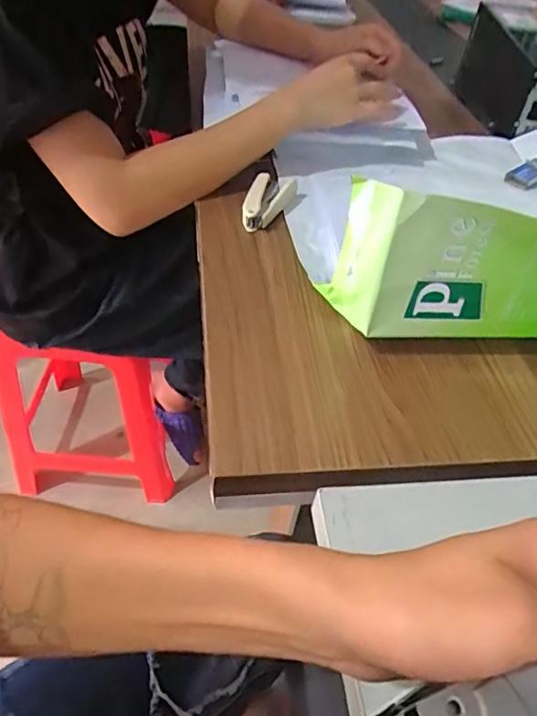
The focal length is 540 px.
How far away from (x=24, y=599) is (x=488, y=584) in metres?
0.207

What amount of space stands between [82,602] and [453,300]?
1.034 feet

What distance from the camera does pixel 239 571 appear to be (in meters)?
0.227

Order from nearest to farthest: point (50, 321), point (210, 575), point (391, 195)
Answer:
point (210, 575)
point (391, 195)
point (50, 321)

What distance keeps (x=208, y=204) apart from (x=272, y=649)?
47.3cm

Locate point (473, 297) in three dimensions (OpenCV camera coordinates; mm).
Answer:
(154, -46, 405)

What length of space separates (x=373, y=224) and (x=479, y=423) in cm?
16.3

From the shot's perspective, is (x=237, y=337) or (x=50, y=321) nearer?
(x=237, y=337)

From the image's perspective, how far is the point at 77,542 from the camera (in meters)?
0.258

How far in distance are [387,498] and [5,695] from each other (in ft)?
1.039

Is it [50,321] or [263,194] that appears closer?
[263,194]

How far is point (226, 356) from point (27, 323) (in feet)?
1.408

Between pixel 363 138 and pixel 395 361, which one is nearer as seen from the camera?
pixel 395 361

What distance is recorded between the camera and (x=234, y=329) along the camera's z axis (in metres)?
0.439

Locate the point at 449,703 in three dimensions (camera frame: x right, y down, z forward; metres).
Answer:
(0.062, 0.119, 0.186)

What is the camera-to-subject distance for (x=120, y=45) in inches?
28.29

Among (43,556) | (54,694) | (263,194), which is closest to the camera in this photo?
(43,556)

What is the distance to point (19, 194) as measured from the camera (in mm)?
596

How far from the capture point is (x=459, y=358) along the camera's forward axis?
0.445 m

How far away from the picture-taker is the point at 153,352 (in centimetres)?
81.6

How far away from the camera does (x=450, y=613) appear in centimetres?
18.4

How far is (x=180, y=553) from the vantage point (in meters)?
0.241

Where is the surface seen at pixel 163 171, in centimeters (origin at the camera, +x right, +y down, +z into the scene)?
(-10.8, -19.1, 55.1)
